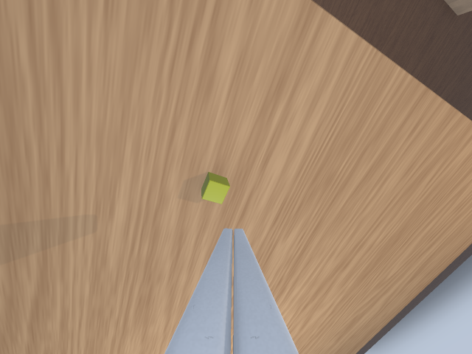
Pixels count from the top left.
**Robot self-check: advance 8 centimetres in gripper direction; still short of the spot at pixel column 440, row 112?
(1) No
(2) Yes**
2

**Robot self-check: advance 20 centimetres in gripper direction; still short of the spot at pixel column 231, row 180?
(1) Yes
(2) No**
2

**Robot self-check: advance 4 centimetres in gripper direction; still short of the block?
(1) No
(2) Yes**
2

